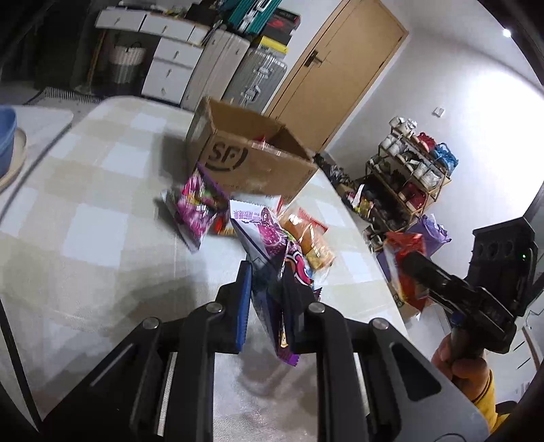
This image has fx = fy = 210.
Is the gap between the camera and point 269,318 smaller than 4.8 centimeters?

No.

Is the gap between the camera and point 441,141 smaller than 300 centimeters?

Yes.

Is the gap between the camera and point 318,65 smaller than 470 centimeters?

Yes.

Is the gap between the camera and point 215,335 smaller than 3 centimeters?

No.

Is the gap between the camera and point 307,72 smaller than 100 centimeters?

No.

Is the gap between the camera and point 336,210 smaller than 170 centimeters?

Yes.

